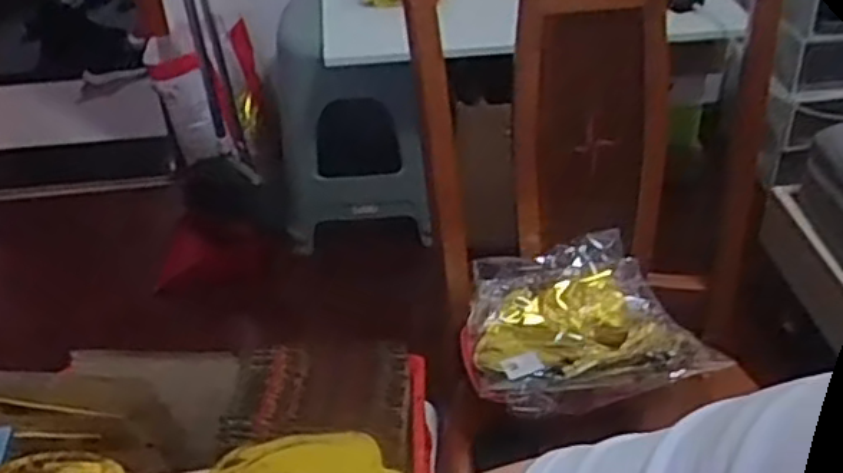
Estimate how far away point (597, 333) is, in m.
1.032
